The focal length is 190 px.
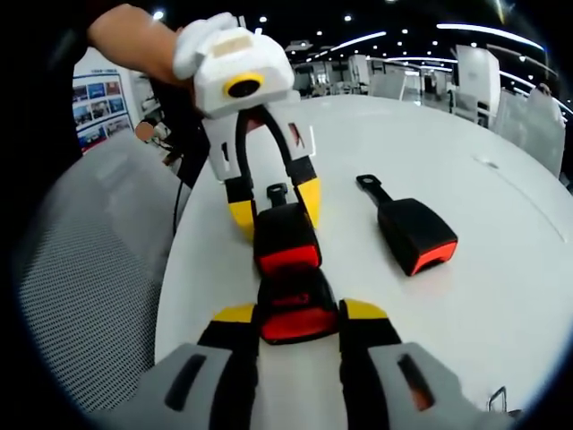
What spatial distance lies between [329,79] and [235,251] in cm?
625.8

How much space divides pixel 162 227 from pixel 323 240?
231 millimetres

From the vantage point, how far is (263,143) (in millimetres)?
465

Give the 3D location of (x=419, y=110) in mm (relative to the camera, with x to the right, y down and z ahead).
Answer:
(589, -505, 622)

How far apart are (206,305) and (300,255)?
0.305ft

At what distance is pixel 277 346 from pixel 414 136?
491mm

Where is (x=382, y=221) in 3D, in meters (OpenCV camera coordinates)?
(0.081, 0.002, 0.157)

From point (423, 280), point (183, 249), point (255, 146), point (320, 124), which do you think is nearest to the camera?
point (423, 280)

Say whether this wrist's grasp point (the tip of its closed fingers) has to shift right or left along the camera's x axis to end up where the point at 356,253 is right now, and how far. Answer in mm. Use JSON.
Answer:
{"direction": "right", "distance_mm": 51}

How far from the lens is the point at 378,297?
0.120m

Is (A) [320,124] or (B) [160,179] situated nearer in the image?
(B) [160,179]

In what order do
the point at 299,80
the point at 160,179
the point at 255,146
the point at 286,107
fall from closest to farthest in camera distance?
the point at 286,107, the point at 160,179, the point at 255,146, the point at 299,80

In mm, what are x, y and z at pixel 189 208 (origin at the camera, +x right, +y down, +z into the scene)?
(-167, -18, 273)

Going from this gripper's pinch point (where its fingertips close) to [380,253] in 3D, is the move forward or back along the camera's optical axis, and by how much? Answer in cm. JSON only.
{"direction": "forward", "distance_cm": 2.4}

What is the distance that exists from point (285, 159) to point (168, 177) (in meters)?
0.255

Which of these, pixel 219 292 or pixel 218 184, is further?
pixel 218 184

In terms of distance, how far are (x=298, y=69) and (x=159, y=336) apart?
21.571 ft

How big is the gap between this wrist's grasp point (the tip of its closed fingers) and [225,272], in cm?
7.8

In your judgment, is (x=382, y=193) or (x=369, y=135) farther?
(x=369, y=135)

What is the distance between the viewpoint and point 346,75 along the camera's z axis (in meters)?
4.400

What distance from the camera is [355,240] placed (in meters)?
0.166

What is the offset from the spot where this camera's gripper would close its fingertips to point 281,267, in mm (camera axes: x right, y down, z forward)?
(-12, -27, 7)

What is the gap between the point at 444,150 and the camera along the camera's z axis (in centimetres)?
28.7

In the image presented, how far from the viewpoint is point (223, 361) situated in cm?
5.0

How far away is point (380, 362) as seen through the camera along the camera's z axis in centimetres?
4.8

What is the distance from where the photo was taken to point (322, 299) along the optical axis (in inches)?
4.17

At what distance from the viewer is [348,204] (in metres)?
0.208
